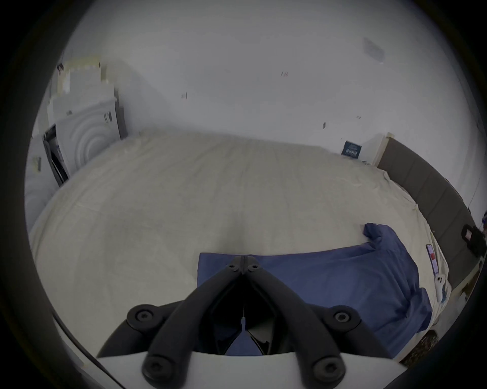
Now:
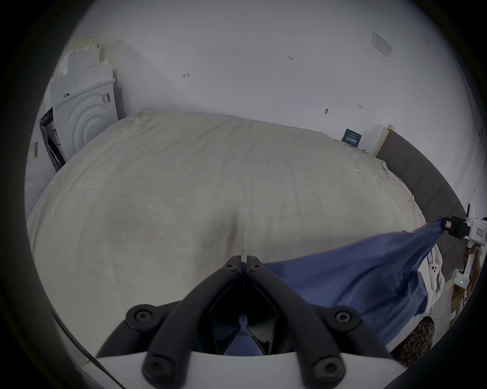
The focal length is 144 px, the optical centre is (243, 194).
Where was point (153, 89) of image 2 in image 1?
[153, 109]
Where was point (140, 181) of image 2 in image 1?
[136, 206]
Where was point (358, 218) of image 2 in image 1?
[357, 238]
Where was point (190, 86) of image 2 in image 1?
[188, 106]
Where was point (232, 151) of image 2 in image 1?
[227, 175]
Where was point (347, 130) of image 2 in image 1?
[346, 142]
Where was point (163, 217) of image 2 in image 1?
[156, 244]
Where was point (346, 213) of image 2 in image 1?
[345, 233]
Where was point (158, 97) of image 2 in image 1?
[158, 117]
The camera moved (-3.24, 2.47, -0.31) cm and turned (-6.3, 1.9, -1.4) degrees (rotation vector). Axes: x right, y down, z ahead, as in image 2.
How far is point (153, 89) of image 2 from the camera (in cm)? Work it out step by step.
In image 1: (153, 109)
Lens distortion: too large to triangulate
Estimated depth ≈ 72.6 cm
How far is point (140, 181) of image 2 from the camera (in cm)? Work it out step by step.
In image 1: (136, 206)
Lens distortion: too large to triangulate
Estimated depth ≈ 31.6 cm
